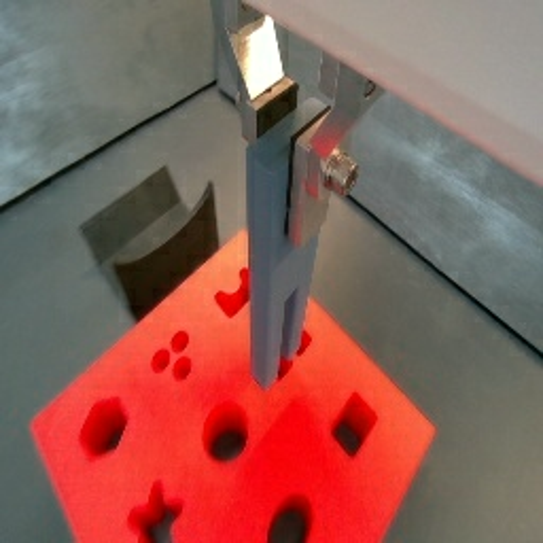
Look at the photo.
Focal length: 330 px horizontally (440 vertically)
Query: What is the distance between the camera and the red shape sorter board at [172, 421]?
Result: About 0.262 meters.
